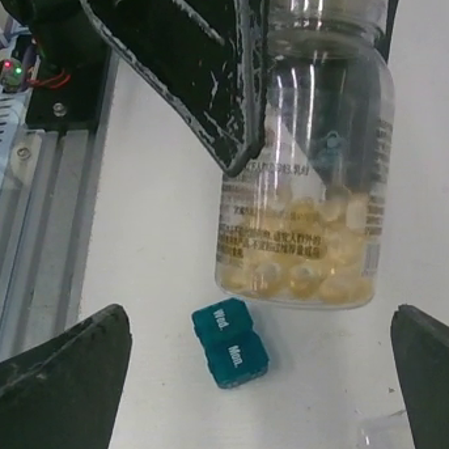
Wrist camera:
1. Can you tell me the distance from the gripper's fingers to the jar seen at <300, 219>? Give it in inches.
1.2 inches
